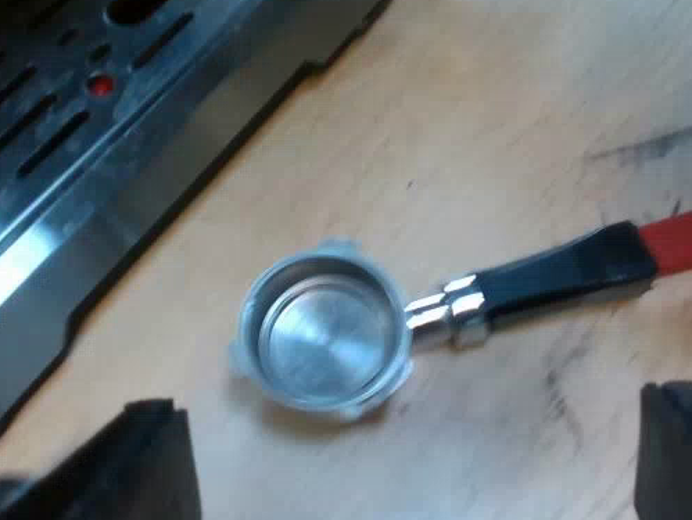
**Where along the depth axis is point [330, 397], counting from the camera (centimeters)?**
About 30 centimeters.

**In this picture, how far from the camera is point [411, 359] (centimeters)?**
I'd say 32 centimeters.

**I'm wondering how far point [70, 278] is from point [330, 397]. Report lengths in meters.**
Best guess: 0.10 meters.

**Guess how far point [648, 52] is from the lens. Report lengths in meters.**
0.41 meters, roughly.

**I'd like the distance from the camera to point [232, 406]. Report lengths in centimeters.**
32 centimeters, roughly.

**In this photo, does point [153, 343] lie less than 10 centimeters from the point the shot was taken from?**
no

